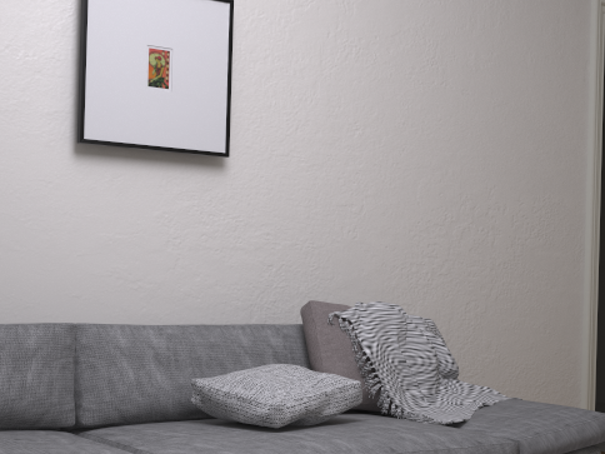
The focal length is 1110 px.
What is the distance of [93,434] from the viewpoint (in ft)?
11.1

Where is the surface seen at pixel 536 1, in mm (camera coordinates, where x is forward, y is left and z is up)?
(5012, -1049, 1006)

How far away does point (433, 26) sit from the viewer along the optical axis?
468 cm

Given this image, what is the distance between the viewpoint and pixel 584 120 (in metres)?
5.16

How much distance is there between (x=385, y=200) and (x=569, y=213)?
1.06 metres

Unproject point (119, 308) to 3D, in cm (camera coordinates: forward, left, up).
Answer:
(388, 64, -29)

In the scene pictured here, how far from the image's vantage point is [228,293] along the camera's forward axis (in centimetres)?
411

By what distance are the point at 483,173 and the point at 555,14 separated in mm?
859

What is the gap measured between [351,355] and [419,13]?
1611mm

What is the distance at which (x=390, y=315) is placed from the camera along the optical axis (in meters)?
3.94

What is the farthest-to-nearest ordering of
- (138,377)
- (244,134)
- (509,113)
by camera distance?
(509,113) > (244,134) > (138,377)

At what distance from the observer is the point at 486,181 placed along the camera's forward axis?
4825mm

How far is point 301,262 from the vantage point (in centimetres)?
429

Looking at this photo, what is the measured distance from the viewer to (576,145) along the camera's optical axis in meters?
5.13

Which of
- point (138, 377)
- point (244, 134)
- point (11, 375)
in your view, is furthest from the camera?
point (244, 134)

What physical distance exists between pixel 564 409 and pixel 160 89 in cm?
176

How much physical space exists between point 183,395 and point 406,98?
1.70 m

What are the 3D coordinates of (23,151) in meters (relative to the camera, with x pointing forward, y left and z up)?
(3.71, 0.93, 0.25)

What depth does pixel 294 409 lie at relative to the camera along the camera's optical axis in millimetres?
3237

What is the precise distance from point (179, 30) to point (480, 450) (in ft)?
5.94

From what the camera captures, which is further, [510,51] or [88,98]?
[510,51]

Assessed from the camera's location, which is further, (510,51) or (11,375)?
(510,51)

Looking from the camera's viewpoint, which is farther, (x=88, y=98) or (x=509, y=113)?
(x=509, y=113)
